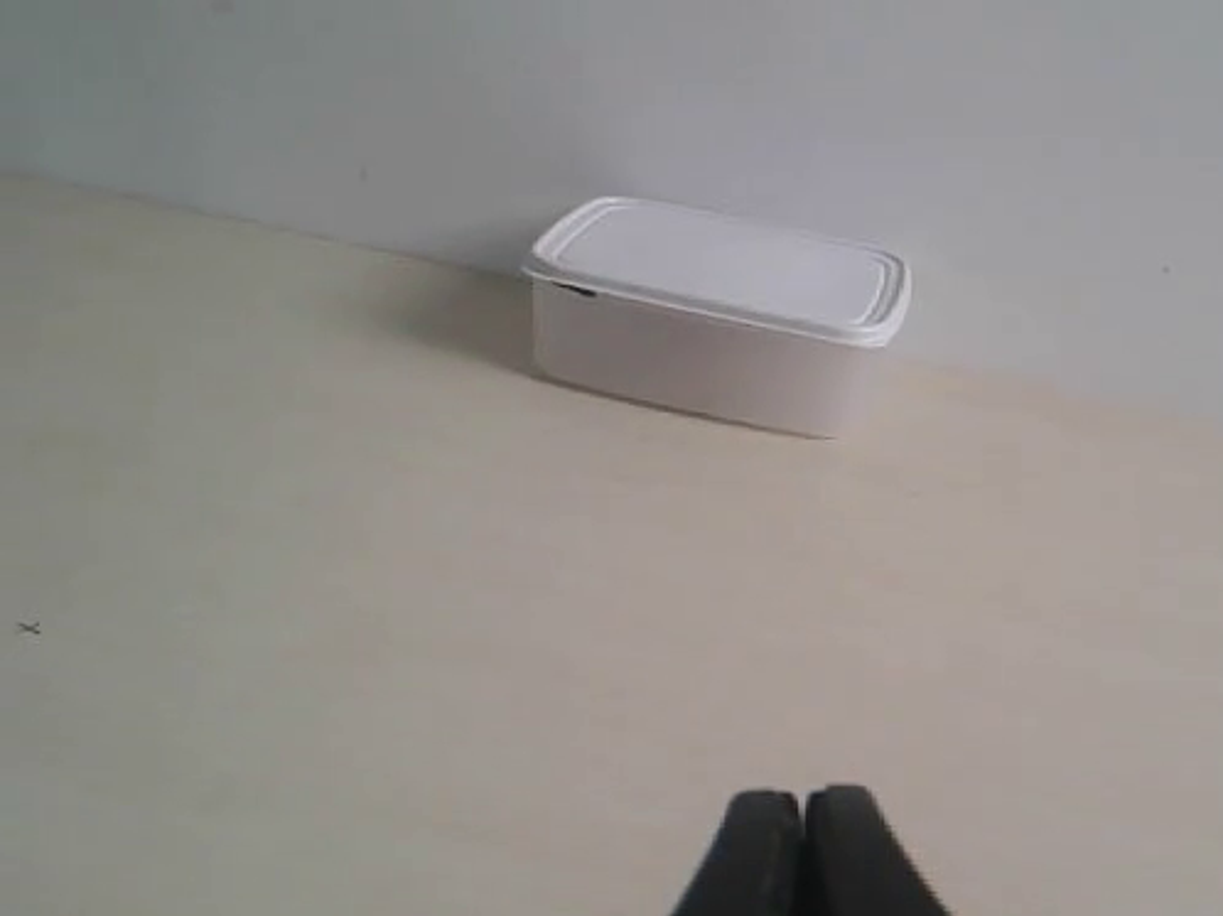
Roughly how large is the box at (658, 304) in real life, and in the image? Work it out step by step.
Physical size ≈ 17.4 cm
Edges: (526, 276), (874, 350)
Apparent size = √((874 − 526)² + (350 − 276)²) = 356 px
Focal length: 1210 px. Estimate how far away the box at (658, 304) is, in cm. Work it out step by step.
Distance = focal length × physical size / apparent size = 1210 × 17.4 / 356 = 59.1 cm
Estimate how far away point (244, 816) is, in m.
0.36
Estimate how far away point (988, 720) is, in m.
0.45
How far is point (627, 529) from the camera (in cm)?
52.0
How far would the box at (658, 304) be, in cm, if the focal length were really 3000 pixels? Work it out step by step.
Distance = focal length × physical size / apparent size = 3000 × 17.4 / 356 = 146.6 cm
